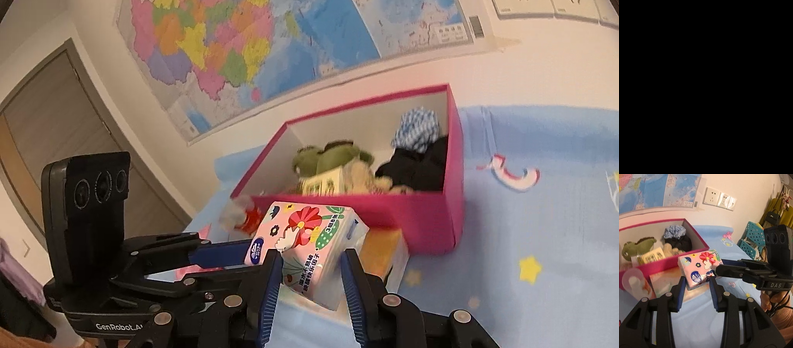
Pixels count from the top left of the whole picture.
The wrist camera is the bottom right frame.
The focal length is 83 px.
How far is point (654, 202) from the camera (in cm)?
21.7
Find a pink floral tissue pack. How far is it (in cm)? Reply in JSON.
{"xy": [699, 267], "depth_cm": 12.5}
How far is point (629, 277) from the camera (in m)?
0.10
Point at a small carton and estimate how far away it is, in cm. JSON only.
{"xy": [652, 257], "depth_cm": 18.7}
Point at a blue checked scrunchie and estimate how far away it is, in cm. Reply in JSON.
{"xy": [675, 231], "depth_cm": 27.6}
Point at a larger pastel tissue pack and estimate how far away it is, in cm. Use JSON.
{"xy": [668, 281], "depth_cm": 17.1}
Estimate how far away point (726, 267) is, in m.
0.12
